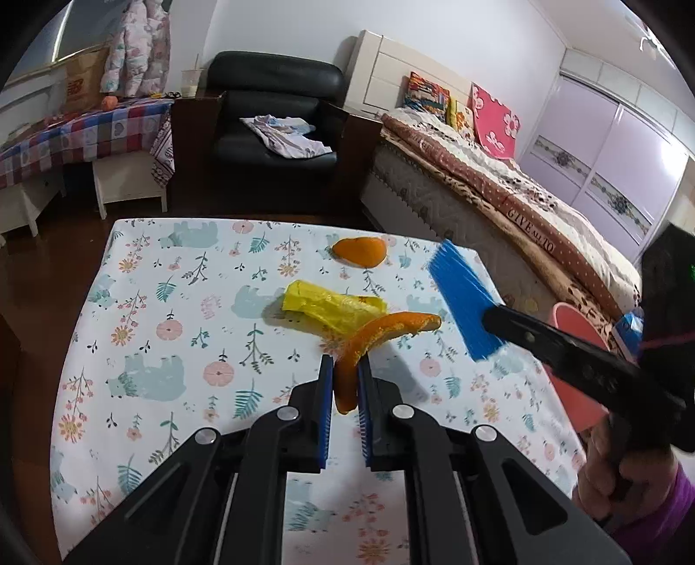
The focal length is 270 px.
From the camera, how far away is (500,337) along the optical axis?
155 mm

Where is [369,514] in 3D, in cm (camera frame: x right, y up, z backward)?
(1.5, -14.2, -13.1)

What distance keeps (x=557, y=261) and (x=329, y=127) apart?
3.696 feet

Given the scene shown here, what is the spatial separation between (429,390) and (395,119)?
4.507ft

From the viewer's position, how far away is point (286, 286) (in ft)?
0.824

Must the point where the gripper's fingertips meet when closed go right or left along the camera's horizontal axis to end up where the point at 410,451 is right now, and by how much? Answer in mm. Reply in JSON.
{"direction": "right", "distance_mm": 18}

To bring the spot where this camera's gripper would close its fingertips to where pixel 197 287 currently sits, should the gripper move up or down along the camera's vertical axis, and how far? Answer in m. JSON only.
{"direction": "up", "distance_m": 0.042}

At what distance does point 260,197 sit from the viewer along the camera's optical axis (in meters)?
1.081

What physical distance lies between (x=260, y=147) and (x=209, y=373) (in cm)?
102.8

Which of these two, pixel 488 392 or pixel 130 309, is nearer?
pixel 130 309

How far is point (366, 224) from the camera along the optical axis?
1.297m

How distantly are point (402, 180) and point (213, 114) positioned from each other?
808mm

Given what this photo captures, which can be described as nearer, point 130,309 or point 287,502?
point 287,502

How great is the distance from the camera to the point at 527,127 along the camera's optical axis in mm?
2016

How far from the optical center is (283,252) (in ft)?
0.923

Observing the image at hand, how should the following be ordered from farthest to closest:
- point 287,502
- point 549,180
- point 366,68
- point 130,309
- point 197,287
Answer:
1. point 549,180
2. point 366,68
3. point 197,287
4. point 130,309
5. point 287,502

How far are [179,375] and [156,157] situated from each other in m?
1.045

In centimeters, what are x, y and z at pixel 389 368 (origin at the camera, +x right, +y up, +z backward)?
(3.7, -6.3, -22.1)

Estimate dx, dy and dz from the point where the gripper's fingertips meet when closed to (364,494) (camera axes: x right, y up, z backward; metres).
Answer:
(0.012, -0.097, -0.010)

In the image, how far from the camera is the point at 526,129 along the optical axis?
2025mm

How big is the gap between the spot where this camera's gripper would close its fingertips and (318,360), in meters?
0.083

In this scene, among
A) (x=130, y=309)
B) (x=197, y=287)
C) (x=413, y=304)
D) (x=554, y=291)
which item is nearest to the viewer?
(x=130, y=309)

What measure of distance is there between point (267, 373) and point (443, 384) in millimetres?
153

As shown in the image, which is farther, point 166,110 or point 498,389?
point 166,110

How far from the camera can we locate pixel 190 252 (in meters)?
0.239

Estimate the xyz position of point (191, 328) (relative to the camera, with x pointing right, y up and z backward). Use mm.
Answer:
(-125, -27, -190)

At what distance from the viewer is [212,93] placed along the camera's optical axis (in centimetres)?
83.1
